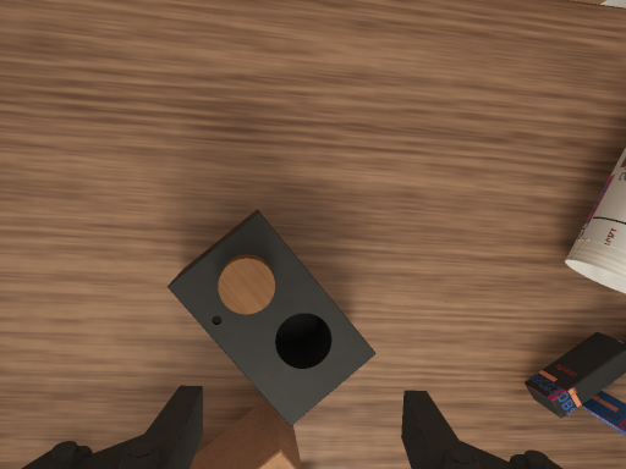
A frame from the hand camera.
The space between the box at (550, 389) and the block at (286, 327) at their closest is 0.131 m.
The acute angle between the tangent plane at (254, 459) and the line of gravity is 0°.
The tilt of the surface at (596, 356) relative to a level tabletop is 90°.
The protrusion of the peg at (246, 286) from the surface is 0.017 m.
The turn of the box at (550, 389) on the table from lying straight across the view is 32°.
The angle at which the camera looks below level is 81°.
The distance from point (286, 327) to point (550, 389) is 0.179 m.
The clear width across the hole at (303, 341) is 0.030 m.
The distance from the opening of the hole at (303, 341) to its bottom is 0.050 m.
